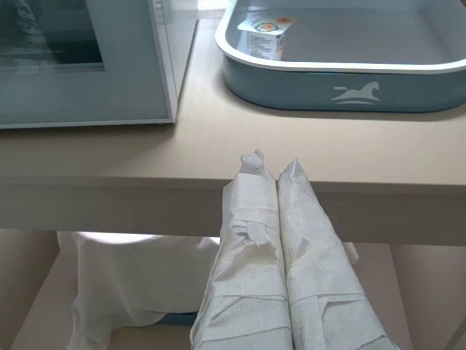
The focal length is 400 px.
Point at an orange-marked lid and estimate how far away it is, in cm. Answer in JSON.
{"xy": [266, 35], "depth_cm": 50.6}
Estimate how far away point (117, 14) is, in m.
0.373
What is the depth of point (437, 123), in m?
0.463
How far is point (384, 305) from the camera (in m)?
0.847
